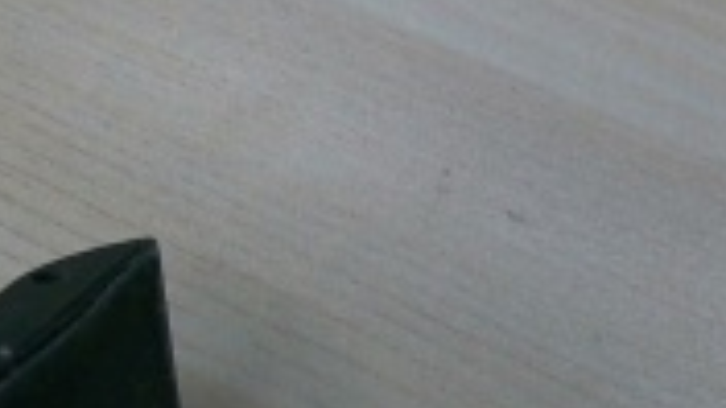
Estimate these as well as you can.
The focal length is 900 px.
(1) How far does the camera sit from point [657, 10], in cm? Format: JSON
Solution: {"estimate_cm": 11.9}
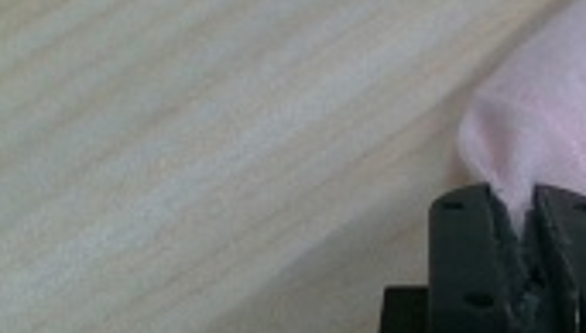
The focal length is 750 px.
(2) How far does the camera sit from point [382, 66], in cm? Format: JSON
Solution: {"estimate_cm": 12.6}
